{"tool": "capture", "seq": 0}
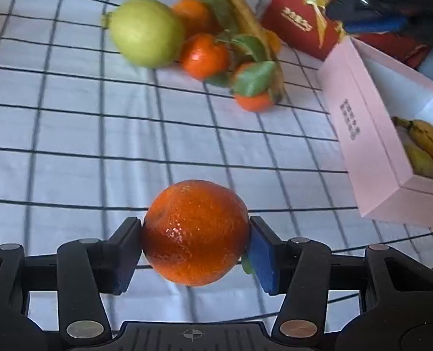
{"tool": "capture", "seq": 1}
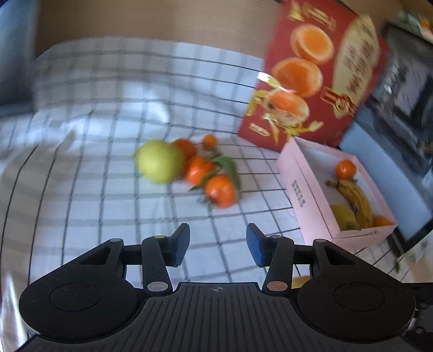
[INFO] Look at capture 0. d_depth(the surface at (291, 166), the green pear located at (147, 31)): 4.2 cm
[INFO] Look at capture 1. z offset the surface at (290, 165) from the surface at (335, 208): 7.4 cm
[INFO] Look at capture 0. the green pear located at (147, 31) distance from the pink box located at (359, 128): 21.3 cm
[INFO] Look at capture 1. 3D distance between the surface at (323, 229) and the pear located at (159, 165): 22.8 cm
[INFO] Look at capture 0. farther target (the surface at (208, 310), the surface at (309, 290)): The surface at (208, 310)
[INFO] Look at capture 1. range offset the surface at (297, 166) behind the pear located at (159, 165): 6.6 cm
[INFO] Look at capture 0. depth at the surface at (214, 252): 12.8 cm
